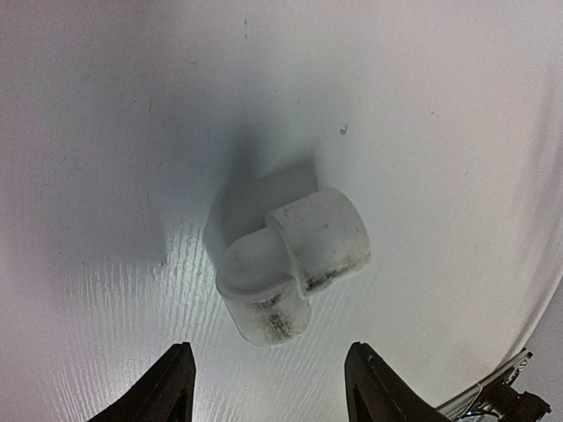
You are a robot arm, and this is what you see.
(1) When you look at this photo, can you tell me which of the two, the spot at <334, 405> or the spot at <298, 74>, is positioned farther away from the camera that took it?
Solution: The spot at <334, 405>.
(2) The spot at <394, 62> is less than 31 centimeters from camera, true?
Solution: Yes.
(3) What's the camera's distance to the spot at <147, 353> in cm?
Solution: 13 centimeters.
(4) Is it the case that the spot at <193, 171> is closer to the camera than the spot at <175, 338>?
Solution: Yes.
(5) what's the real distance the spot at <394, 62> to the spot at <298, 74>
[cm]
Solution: 5 centimeters.
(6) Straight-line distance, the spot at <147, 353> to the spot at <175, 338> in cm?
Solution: 2 centimeters.
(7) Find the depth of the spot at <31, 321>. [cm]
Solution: 10 centimeters.
